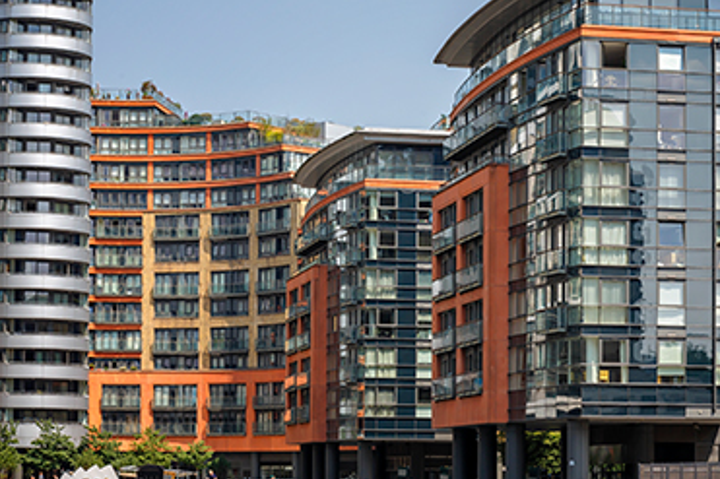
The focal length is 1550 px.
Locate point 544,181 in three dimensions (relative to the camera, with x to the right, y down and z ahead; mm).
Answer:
(9497, -3005, 79486)

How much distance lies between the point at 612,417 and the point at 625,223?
9.54 meters

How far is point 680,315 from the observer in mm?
75260

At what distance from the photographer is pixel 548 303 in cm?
7811

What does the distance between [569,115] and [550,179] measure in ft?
12.5

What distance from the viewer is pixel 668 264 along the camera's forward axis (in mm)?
75649

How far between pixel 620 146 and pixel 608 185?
6.64 feet

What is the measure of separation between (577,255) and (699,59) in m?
11.8

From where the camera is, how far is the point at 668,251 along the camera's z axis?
75.7m

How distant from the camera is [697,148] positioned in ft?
251

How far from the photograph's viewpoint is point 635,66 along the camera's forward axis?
251 feet

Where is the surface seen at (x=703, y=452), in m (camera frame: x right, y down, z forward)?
(17.64, 10.97, 78.58)

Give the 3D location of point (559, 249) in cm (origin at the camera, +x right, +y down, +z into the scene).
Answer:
(998, 48, 7695)

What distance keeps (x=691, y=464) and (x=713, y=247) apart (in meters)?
15.3

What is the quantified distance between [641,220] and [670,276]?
3.12 meters

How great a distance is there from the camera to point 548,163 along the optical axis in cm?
7899

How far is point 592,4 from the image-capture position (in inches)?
3026

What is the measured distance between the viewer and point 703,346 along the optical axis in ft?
247
